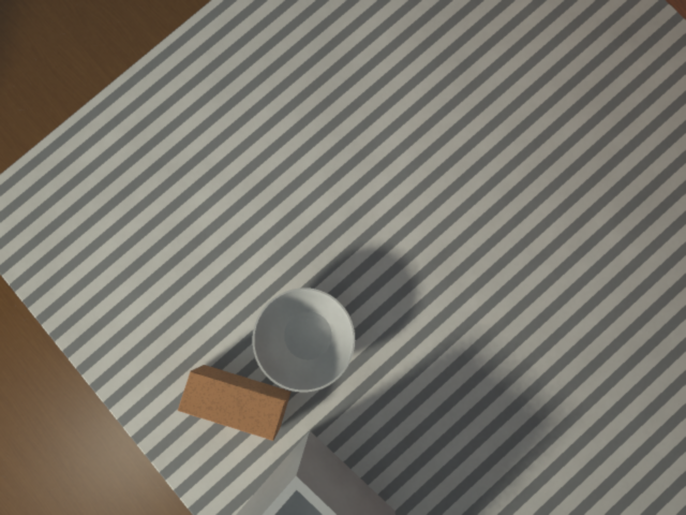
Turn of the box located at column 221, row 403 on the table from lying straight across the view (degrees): 16
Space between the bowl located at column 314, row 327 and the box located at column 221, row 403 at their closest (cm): 1.2
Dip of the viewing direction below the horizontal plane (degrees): 85
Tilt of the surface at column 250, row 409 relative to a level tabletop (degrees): 0
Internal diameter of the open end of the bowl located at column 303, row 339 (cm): 9.1
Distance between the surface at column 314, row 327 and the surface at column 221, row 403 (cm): 11.3
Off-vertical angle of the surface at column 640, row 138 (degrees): 90
